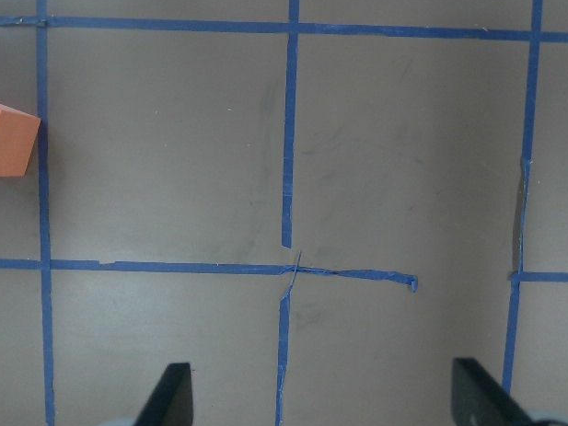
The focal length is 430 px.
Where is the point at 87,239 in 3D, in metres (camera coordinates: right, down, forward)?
(-0.198, 0.027, 0.431)

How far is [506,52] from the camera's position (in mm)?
413

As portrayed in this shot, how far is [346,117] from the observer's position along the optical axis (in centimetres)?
42.0

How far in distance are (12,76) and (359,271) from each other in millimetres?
392

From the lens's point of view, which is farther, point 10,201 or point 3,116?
point 10,201

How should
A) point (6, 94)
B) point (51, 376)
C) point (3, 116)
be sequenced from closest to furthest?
1. point (3, 116)
2. point (6, 94)
3. point (51, 376)

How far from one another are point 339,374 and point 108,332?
9.59 inches

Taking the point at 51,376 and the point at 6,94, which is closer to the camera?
the point at 6,94

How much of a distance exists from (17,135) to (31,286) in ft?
0.50

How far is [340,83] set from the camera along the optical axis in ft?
1.36

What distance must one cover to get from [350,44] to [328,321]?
276mm

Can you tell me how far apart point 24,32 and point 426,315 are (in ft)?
1.59

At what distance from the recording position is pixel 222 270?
43.5cm

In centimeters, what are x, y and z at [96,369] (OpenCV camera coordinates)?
(-19.6, 16.3, 44.4)

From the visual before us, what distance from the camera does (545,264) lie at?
434 mm

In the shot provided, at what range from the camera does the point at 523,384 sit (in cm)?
44.7

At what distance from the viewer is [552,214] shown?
0.43 metres

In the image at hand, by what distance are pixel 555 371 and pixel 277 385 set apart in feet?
0.96

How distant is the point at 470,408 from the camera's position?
129 mm

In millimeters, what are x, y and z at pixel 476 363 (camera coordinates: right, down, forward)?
(63, 49, 139)

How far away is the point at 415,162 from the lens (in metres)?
0.42

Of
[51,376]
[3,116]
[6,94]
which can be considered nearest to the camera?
[3,116]

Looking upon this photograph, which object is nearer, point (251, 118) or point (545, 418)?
point (251, 118)
